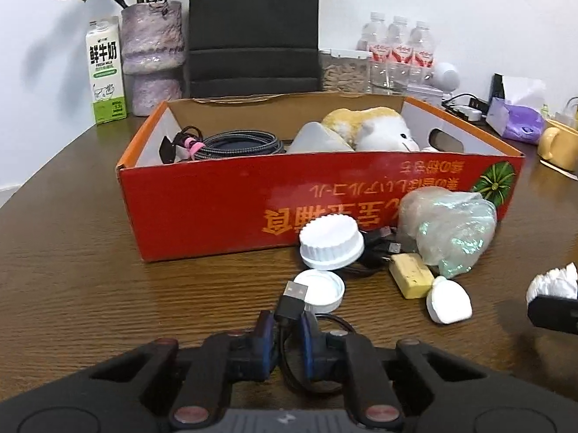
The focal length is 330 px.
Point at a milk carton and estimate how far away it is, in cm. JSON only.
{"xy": [102, 36], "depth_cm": 49.9}
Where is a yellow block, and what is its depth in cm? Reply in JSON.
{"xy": [412, 277], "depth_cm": 19.5}
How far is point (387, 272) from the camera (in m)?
0.218
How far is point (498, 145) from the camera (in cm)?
26.8
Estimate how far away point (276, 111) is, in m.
0.401
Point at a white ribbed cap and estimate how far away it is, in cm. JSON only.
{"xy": [333, 239], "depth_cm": 19.9}
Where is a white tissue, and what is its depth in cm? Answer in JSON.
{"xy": [558, 282], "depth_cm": 13.7}
